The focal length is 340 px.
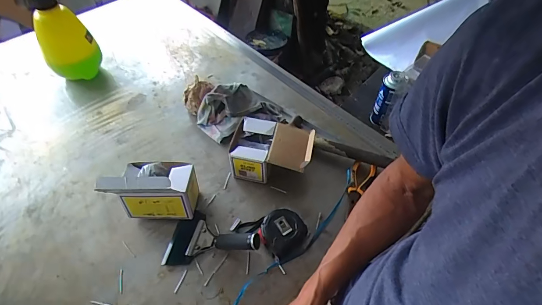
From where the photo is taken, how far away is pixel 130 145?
31.53 inches

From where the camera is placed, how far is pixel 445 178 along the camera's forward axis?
279 mm

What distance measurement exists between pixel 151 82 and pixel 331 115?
0.502 m

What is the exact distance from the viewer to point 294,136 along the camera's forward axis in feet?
2.364

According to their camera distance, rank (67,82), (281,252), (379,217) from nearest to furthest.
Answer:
(379,217)
(281,252)
(67,82)

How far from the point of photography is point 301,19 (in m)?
1.895

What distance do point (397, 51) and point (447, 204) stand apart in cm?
117.8

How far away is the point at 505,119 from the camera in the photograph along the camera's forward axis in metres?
0.221

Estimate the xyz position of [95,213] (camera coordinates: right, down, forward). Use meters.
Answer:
(-0.359, 0.124, 0.690)

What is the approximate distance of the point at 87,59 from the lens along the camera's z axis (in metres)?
0.901

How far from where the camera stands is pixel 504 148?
21.7 centimetres

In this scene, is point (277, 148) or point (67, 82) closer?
point (277, 148)

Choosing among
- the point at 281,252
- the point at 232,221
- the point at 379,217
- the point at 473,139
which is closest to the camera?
the point at 473,139

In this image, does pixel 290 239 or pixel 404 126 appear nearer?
pixel 404 126

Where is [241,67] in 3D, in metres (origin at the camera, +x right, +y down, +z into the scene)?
(-0.086, -0.252, 0.996)

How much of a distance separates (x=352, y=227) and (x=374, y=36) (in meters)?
1.064

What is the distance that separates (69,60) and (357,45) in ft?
5.974

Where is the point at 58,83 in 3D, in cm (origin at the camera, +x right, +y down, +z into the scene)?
(-58.3, -19.0, 92.2)

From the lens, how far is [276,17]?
6.317ft

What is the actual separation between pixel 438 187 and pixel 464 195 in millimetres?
39

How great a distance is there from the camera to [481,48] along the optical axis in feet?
0.776

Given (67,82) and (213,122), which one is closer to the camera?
(213,122)

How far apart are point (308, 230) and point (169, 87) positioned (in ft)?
1.819
